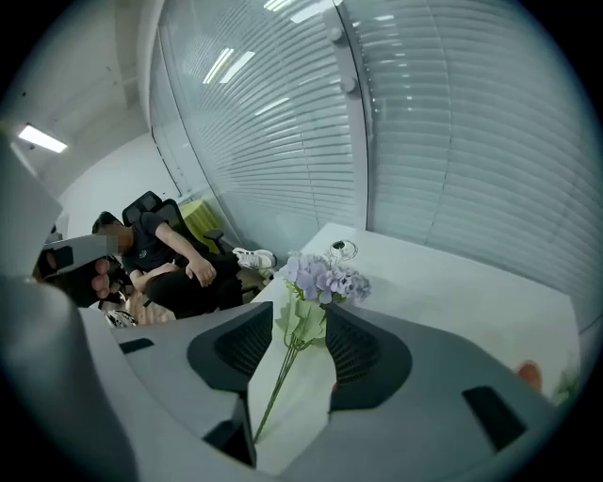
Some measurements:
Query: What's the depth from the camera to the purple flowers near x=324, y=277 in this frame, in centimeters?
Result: 15.9 centimeters
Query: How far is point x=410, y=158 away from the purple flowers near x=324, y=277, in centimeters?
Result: 27.7 centimeters
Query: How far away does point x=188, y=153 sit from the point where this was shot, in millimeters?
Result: 916 millimeters
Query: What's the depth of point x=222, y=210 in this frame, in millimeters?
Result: 1132 millimeters
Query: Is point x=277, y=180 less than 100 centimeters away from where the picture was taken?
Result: Yes
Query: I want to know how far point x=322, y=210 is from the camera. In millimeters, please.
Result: 441 millimeters
